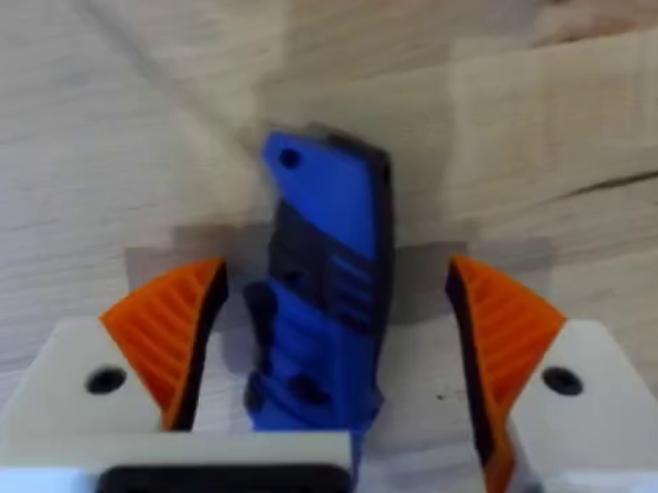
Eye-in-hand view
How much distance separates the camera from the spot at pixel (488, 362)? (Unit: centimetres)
I'd say 13.1 cm.
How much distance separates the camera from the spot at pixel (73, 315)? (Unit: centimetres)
I'd say 19.8 cm.
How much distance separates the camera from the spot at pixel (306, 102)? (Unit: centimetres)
I'd say 17.5 cm.
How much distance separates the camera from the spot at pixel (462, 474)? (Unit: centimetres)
I'd say 25.9 cm.
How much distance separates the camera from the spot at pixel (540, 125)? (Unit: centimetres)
I'd say 18.8 cm.
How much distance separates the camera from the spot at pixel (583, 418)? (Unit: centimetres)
I'd say 10.8 cm.
